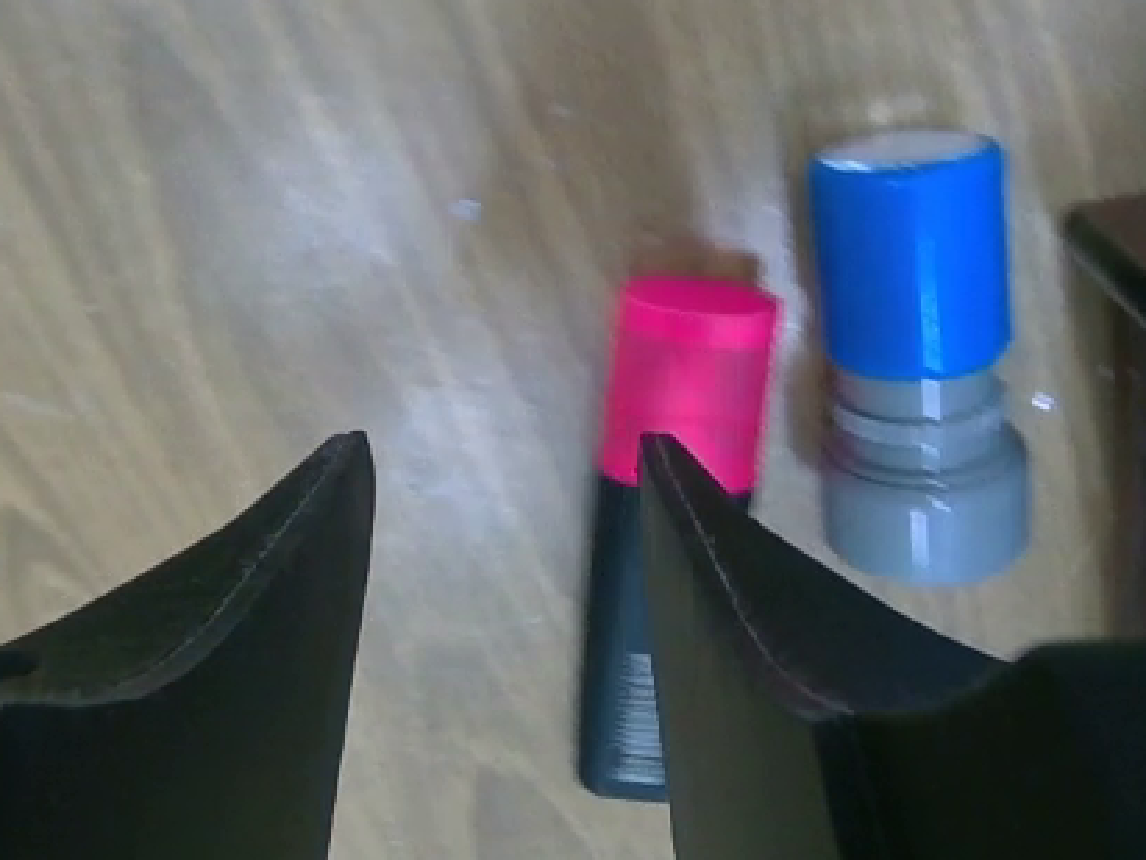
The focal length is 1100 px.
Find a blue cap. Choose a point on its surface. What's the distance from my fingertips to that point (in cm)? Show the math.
Where the fingertips would meet: at (499, 459), depth ≈ 14.9 cm
Blue cap: at (910, 204), depth ≈ 14.8 cm
Forward = object depth − fingertip depth = 14.8 − 14.9 = -0.1 cm
Right of the fingertips ≈ 5.6 cm
Down from the fingertips ≈ -3.5 cm
Total distance = √(forward² + right² + down²) = √((-0.1)² + 5.6² + (-3.5)²) = 6.6 cm
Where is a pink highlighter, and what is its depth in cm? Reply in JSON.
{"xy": [693, 338], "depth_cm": 16.9}
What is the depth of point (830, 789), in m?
0.049
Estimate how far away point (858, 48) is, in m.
0.166
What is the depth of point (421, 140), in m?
0.176
